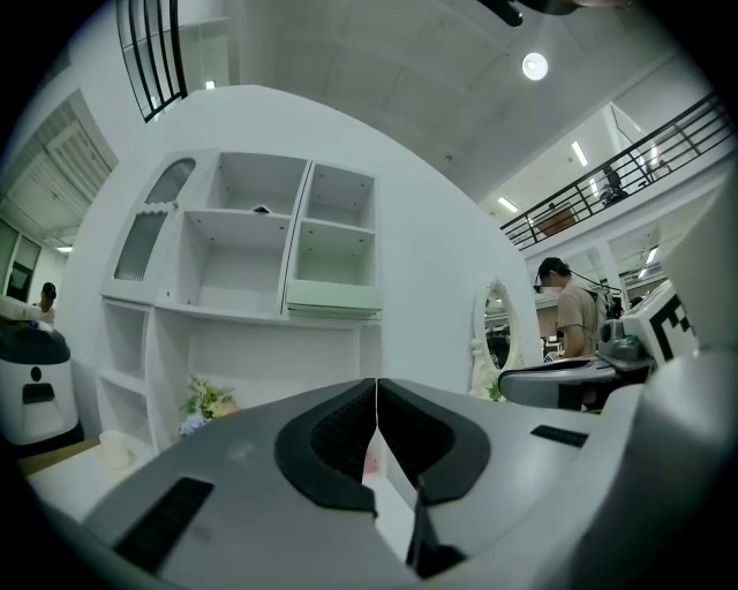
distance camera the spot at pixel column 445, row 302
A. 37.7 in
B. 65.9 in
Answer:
A
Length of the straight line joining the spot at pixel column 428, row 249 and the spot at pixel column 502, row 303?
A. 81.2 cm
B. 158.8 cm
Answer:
A
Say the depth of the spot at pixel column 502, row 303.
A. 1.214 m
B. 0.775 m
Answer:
A
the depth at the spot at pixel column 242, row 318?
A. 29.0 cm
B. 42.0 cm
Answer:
B
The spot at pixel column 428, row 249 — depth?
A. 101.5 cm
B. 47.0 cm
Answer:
A
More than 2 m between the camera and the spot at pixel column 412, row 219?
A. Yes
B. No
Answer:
B
